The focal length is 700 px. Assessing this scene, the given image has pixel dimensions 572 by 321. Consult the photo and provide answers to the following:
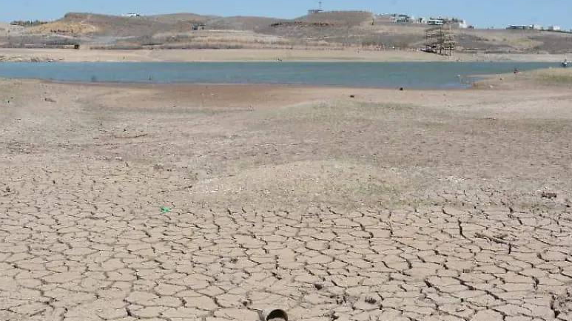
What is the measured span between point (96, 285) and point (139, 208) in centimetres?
224

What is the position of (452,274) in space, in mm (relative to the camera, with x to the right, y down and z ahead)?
(1373, 937, 5718)

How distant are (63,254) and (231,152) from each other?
5056 millimetres

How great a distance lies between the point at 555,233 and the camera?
22.0 feet

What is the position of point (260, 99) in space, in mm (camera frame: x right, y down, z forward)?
(-820, -1991, 22830)

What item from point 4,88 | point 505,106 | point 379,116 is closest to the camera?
point 379,116

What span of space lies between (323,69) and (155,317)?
1867 inches

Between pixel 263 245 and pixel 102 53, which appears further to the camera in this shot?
pixel 102 53

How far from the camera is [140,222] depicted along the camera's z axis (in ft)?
23.5

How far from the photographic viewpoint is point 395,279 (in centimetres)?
562

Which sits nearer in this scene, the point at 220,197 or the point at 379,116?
the point at 220,197

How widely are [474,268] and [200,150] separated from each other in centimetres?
633

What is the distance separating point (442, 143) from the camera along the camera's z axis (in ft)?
37.9

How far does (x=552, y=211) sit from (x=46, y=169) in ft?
21.7

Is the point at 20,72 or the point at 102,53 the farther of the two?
the point at 102,53

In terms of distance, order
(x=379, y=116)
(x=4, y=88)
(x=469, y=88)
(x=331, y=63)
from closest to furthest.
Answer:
(x=379, y=116)
(x=4, y=88)
(x=469, y=88)
(x=331, y=63)

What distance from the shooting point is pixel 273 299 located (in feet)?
17.3

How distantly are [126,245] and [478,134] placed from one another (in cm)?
810

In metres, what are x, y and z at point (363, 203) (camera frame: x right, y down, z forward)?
(0.86, 0.48, 7.73)

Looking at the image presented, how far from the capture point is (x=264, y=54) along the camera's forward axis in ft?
249

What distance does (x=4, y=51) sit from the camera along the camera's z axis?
69.0m

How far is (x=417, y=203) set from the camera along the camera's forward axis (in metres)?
7.77

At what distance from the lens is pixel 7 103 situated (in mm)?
18198
